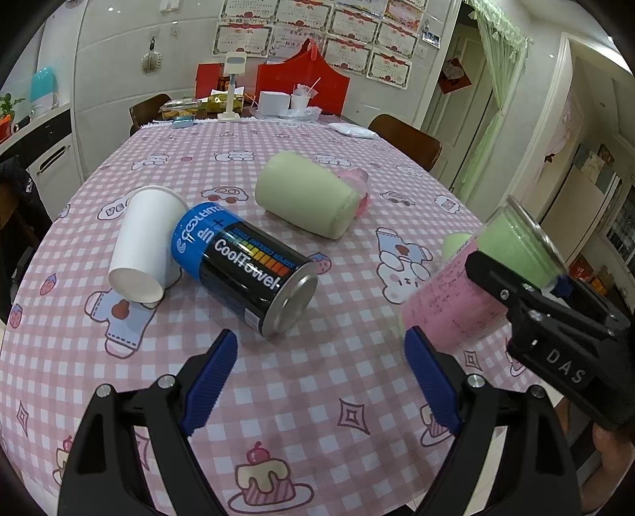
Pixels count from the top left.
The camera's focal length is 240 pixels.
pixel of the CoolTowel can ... (245, 270)
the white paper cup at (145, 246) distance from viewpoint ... 154 mm
